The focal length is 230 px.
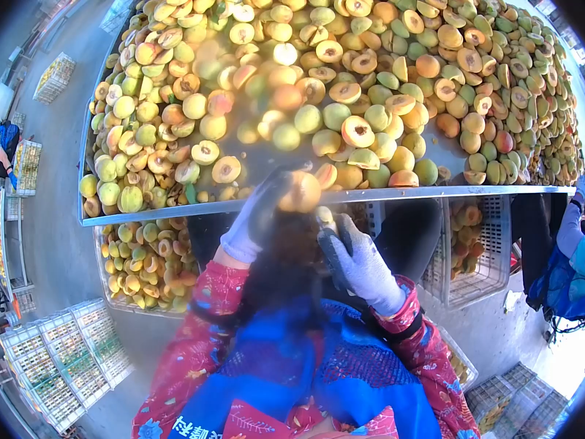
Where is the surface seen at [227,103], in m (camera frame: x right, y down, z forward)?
(-0.141, -0.253, 0.427)

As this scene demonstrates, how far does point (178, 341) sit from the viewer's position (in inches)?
11.32

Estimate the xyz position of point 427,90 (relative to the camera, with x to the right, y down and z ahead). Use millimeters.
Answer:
(325, -307, 399)

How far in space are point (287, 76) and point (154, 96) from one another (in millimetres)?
351

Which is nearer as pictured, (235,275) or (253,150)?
(235,275)

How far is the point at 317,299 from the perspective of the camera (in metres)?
0.458

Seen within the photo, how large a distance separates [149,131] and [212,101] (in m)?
0.169

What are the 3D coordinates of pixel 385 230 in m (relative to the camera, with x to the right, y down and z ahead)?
(0.234, 0.027, 0.531)

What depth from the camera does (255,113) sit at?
1.448 ft

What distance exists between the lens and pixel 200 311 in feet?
1.034

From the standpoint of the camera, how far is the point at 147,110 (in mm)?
430

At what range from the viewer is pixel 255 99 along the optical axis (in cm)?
43.5

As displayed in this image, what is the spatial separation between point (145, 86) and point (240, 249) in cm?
47.5

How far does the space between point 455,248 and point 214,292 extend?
2.843 ft

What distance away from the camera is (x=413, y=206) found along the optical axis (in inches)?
19.47

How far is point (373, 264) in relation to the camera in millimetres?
269

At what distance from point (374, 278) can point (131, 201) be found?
0.497m

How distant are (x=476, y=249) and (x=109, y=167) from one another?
1375mm

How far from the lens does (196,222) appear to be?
0.511 m

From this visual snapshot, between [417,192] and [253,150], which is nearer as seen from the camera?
[417,192]
